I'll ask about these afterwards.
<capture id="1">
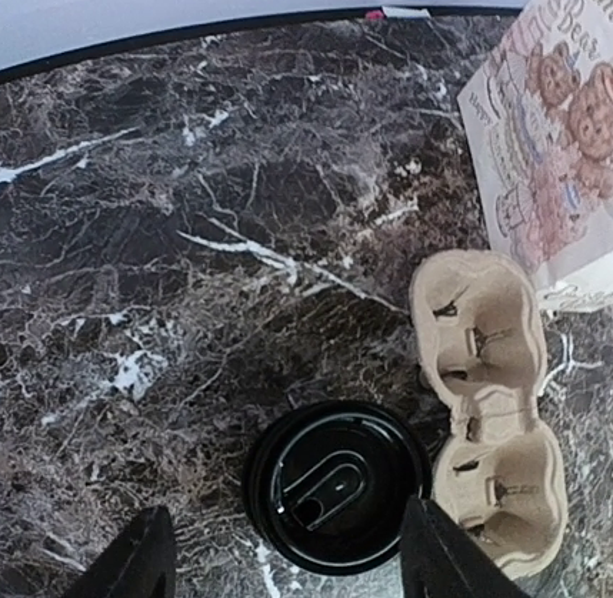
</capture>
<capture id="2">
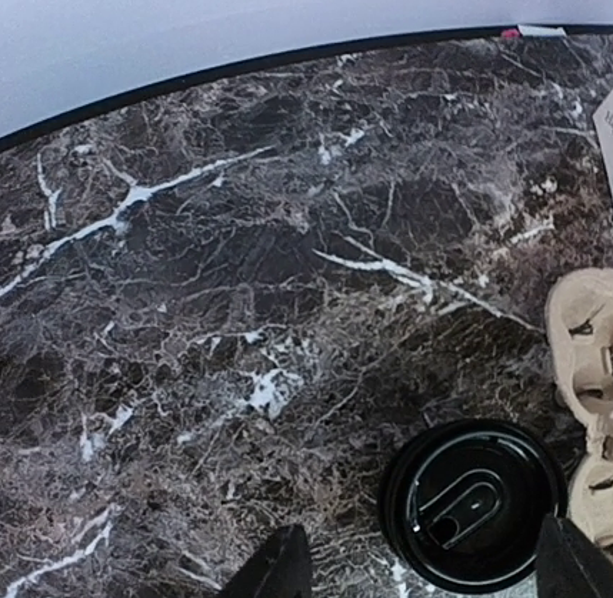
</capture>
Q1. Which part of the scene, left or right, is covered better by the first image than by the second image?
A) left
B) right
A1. B)

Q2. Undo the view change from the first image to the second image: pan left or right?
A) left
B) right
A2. B)

